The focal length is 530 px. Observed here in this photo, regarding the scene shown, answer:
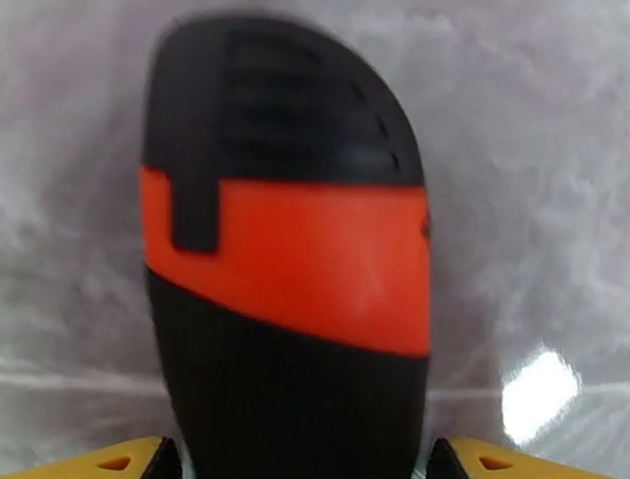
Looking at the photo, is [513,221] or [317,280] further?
[513,221]

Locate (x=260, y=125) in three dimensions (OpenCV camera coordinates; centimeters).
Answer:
(-0.6, -1.3, 5.8)

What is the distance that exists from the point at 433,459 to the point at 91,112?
0.089 metres

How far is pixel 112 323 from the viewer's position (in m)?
0.090

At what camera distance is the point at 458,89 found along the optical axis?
0.083 meters

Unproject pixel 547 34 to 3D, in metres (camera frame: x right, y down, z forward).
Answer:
(0.042, -0.036, 0.081)

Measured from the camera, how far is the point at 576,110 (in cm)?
8.4

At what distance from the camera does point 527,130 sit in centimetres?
8.4

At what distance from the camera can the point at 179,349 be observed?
0.226 feet

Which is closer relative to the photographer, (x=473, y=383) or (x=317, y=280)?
(x=317, y=280)

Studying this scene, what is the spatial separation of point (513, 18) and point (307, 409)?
0.235 ft

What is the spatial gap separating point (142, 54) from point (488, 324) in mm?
77

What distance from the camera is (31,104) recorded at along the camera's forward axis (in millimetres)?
83

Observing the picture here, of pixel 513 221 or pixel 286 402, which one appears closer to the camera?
pixel 286 402

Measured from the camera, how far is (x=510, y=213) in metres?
0.087

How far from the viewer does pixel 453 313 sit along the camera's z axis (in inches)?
3.55

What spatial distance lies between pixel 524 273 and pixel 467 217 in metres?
0.016

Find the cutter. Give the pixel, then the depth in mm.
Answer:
(287, 293), 62 mm
